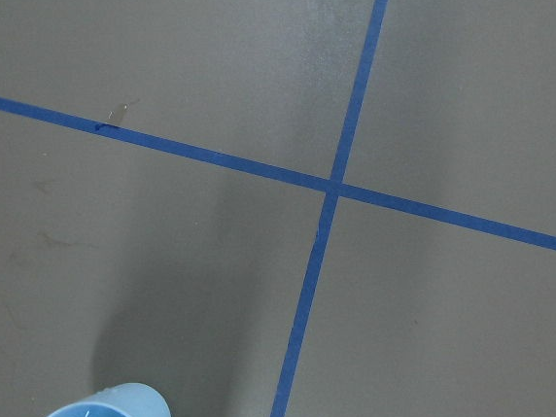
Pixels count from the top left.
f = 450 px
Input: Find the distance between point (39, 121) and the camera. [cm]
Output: 35.6 cm.
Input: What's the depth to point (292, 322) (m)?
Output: 0.342 m.
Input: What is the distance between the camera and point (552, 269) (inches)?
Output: 13.8 in.
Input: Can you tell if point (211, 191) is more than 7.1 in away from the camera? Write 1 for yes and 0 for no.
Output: 1
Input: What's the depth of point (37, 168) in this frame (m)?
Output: 0.351 m.
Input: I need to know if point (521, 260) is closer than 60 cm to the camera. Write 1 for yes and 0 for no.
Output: 1
